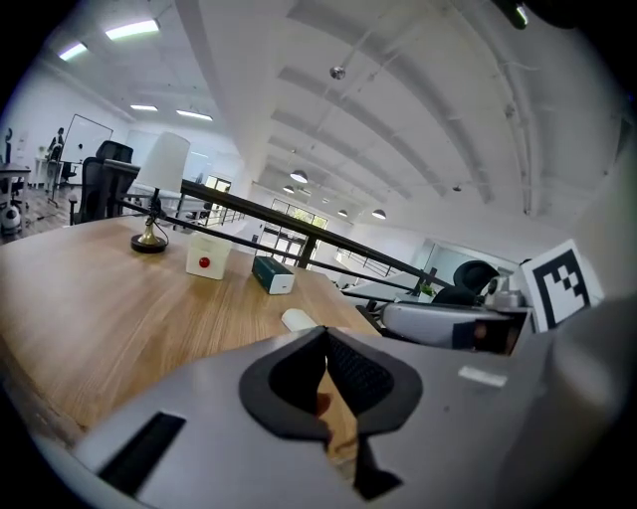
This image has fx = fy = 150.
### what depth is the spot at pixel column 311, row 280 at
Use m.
0.74 m.

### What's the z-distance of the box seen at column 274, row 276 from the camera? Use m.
0.45 m.

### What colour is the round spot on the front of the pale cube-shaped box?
The round spot is red.

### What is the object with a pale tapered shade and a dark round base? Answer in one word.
Lamp

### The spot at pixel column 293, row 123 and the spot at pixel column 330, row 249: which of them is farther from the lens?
The spot at pixel column 330, row 249.

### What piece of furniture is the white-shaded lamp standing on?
The lamp is standing on a wooden table.

